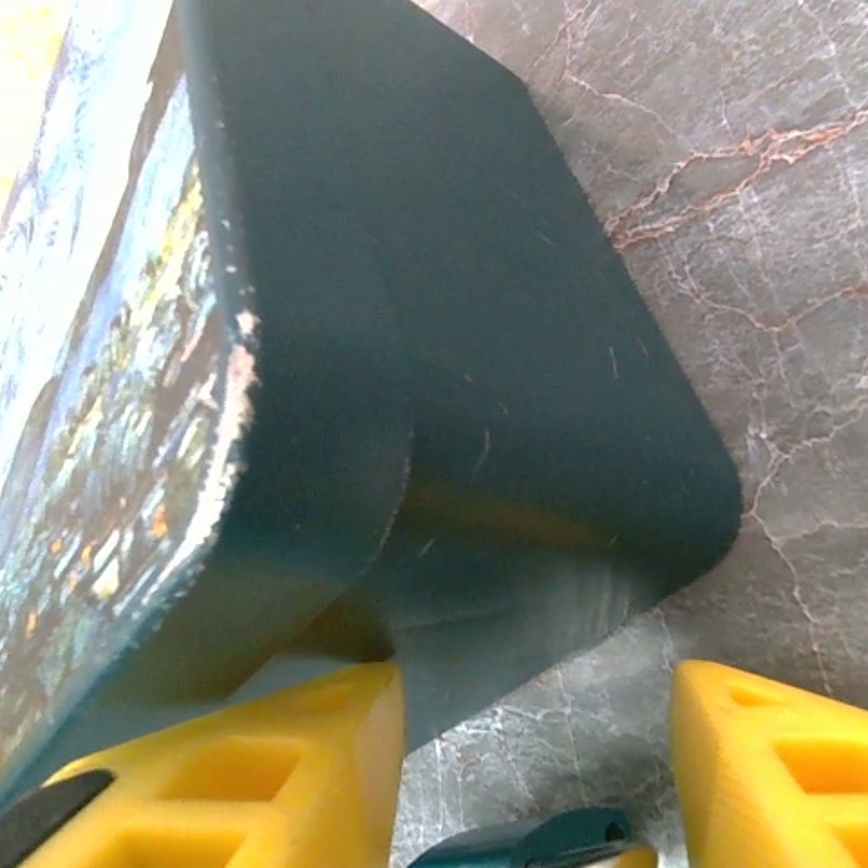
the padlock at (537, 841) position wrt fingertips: left by 0 millimeters; down by 16 millimeters; back by 10 millimeters
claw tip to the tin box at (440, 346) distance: 52 millimeters
